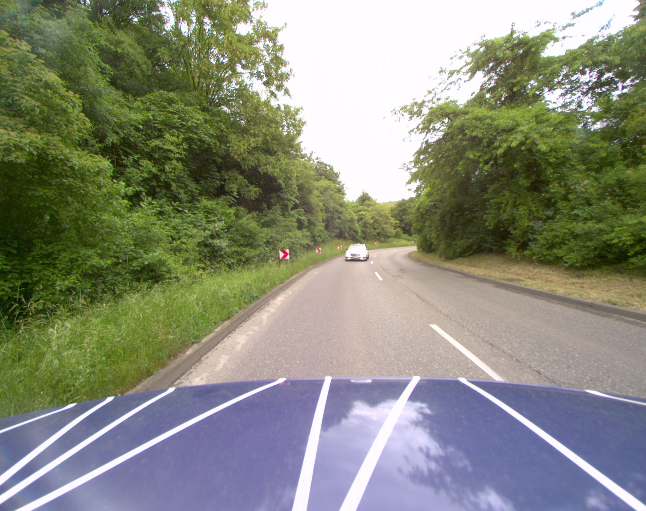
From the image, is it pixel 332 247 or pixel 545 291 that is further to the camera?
pixel 332 247

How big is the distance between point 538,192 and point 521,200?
1.23 m

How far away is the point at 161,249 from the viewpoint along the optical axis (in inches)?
296

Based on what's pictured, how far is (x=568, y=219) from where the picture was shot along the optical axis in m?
8.67

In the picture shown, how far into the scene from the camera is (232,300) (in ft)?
21.6

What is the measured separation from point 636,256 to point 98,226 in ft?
38.1

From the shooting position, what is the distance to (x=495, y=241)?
12994 mm

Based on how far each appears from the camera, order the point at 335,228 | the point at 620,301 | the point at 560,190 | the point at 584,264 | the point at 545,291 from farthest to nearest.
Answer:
the point at 335,228, the point at 560,190, the point at 584,264, the point at 545,291, the point at 620,301

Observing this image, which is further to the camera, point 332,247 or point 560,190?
point 332,247

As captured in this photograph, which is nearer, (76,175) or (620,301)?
(76,175)

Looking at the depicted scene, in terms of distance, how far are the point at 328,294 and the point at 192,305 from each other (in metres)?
4.50

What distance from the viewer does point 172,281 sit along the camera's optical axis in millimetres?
7319

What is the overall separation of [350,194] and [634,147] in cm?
4104

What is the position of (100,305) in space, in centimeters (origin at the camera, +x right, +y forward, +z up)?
(-462, 559, -103)

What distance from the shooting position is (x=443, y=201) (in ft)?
56.4

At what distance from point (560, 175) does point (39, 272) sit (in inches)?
560

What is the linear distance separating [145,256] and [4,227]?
3470 millimetres

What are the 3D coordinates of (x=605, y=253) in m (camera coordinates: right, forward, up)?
(8.10, 7.27, 0.07)

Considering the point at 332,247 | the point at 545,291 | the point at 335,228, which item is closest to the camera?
the point at 545,291

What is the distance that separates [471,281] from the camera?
33.8 feet

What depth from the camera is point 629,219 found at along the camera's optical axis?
6717mm

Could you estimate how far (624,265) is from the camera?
703 cm

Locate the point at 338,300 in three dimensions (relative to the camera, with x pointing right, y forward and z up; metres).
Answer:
(0.46, 7.67, -1.30)
